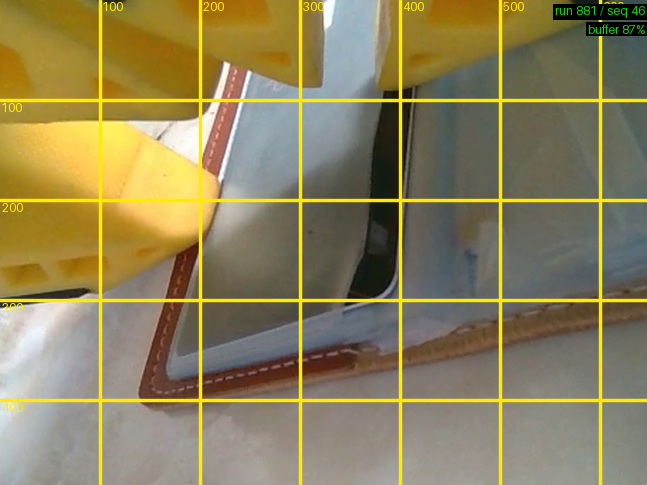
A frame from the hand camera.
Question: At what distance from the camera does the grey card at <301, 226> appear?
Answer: 9.8 centimeters

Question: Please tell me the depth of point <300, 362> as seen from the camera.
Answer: 8.6 centimeters

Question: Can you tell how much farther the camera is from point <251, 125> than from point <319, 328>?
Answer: 5.1 centimeters

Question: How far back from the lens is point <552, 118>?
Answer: 7.0 centimeters

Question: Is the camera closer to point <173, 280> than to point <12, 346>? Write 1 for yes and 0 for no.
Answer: 1

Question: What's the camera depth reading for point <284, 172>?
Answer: 11.0 centimeters

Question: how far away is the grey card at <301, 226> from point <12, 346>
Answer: 16.5 centimeters

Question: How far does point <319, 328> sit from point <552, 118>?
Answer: 4.3 centimeters

